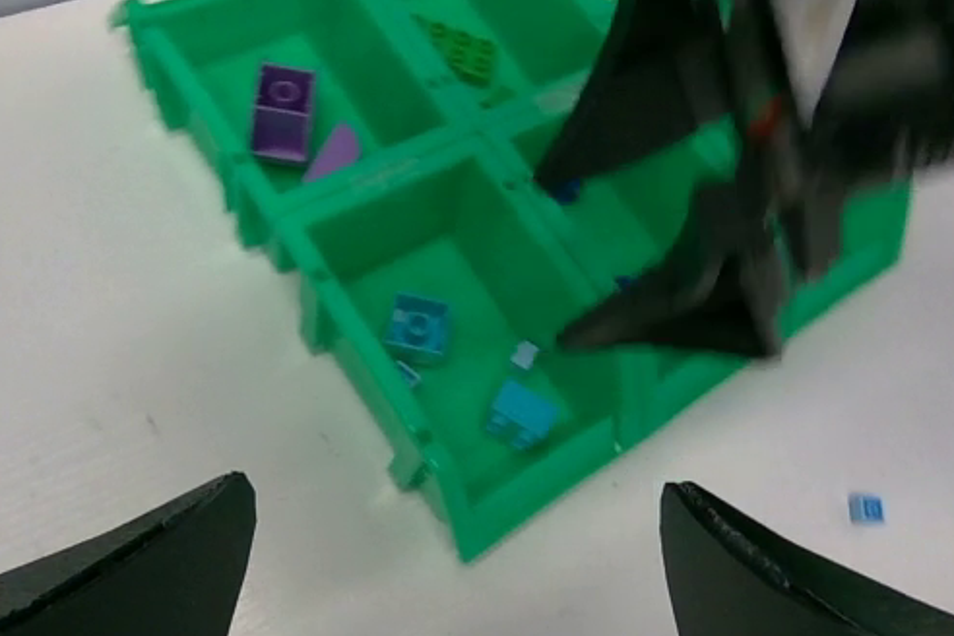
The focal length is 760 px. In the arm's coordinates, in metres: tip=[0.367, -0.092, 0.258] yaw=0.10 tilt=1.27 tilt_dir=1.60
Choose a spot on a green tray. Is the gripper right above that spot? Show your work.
Green tray: at (317, 293)
Spot straight below the gripper: (359, 623)
Offset right in the picture ~ -0.035 m
Offset up in the picture ~ 0.137 m
Picture right, in the arm's axes = (cos(yaw), sin(yaw)) = (cos(0.10), sin(0.10)) = (0.995, 0.100)
Picture up, in the arm's axes = (-sin(yaw), cos(yaw)) = (-0.100, 0.995)
Move = offset right * picture right + offset up * picture up = -0.035 * (0.995, 0.100) + 0.137 * (-0.100, 0.995) = (-0.049, 0.133) m
New position = tip + move = (0.367, -0.092) + (-0.049, 0.133) = (0.318, 0.041) m
Length of the move = sqrt((-0.049)**2 + 0.133**2) = 0.142 m
Lined up (within 0.02 m)? 0.142 >= 0.02, so no
